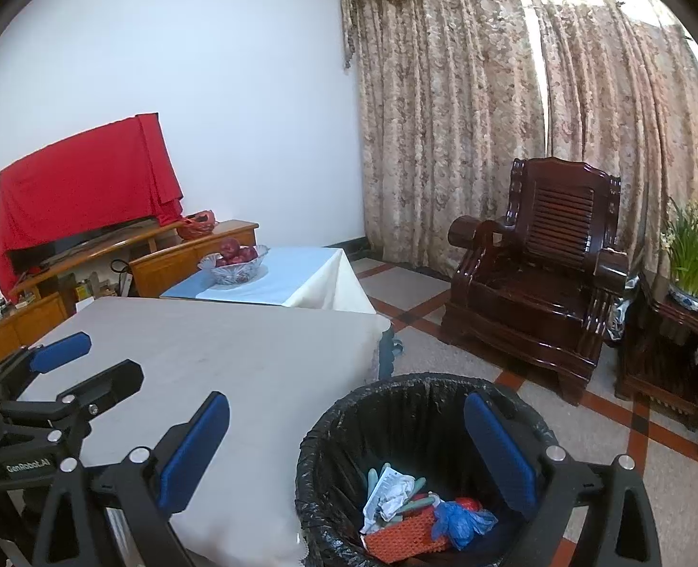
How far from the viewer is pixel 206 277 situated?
41.45 inches

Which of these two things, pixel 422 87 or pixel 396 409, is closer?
pixel 396 409

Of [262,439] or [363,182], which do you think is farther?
[363,182]

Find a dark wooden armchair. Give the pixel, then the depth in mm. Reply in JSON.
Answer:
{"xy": [537, 269], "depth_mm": 1408}

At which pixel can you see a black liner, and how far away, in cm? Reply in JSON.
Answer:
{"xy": [422, 389], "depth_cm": 42.6}

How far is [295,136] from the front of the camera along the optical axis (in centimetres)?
216.3

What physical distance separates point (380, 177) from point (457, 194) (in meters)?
0.82

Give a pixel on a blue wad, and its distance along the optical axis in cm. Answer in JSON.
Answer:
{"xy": [461, 517], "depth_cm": 31.1}

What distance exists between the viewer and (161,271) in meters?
1.36

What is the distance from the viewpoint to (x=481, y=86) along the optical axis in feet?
4.99

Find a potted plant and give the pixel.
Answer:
[694,265]

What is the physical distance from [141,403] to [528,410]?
0.66m

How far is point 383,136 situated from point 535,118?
4.262ft

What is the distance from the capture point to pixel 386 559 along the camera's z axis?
0.30 m

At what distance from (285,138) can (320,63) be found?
86.9cm

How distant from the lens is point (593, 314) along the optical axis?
2.689 feet

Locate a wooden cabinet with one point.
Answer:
(46, 316)

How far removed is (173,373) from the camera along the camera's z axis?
0.51 metres

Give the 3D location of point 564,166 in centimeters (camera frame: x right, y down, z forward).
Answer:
(121.3, -69.6, 123.4)

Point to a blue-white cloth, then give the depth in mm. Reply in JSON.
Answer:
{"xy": [298, 274], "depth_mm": 996}

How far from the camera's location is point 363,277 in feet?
7.66

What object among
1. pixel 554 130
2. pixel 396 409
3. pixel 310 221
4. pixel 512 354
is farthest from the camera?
pixel 310 221

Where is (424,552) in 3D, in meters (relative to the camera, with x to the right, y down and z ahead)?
(0.122, 0.420, 0.303)
